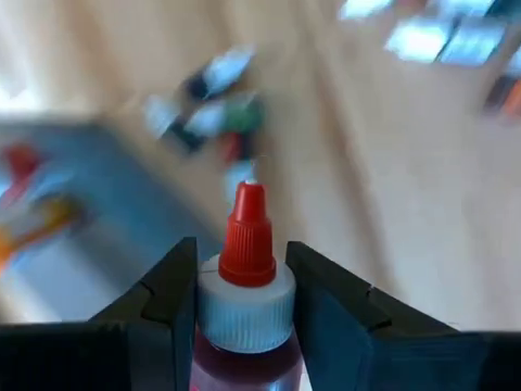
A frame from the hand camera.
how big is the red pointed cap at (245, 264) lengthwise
2.4 cm.
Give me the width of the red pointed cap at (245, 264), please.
1.1 cm.
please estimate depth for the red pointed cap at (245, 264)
8.4 cm.
